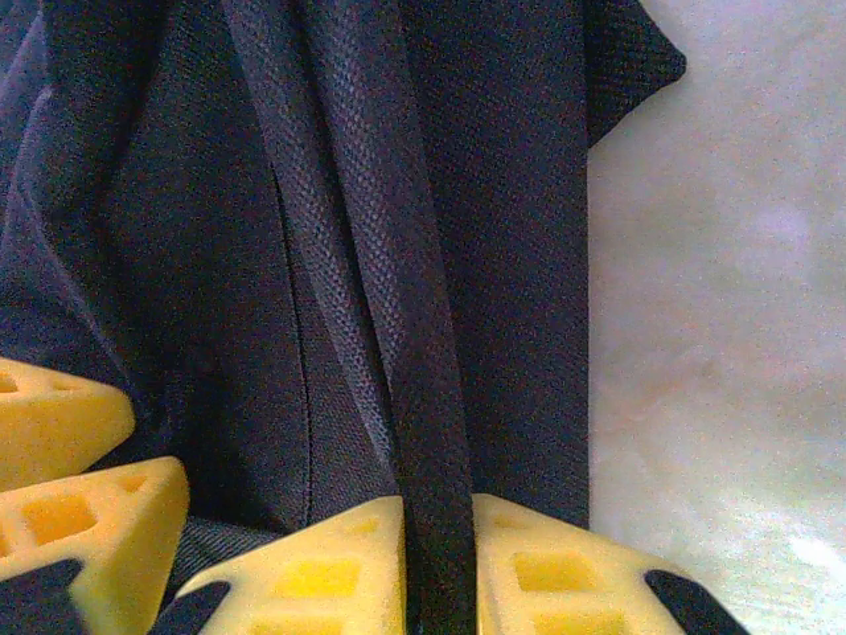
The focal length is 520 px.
Vertical direction from the gripper axis to the black strap @ (411, 331) in wrist view:
Up.
depth of the black strap @ (411, 331):
77 mm.
the black strap @ (411, 331) sideways correction:
4 mm left.
